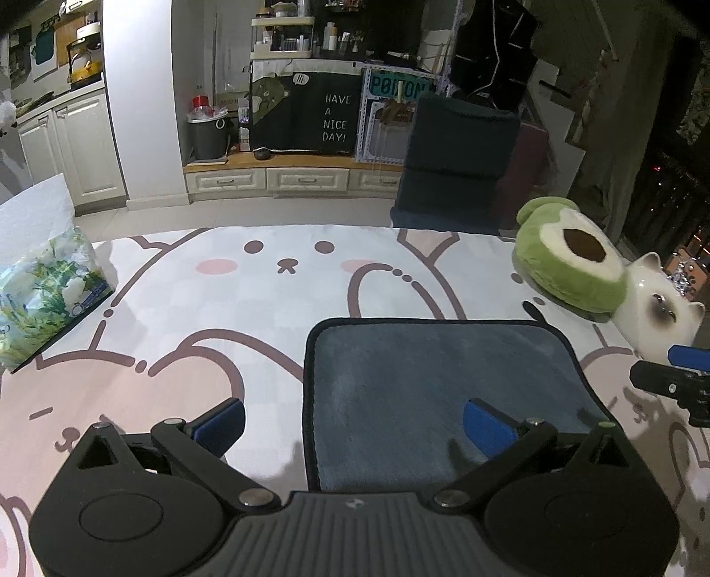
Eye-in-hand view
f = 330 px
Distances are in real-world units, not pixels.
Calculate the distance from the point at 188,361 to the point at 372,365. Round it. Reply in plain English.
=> ~0.17m
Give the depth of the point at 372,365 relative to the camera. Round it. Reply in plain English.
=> Somewhere near 0.29m.
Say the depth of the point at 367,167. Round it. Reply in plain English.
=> It's 1.77m away.
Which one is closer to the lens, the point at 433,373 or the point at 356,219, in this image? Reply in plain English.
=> The point at 433,373, I think.
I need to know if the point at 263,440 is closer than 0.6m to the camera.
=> Yes.
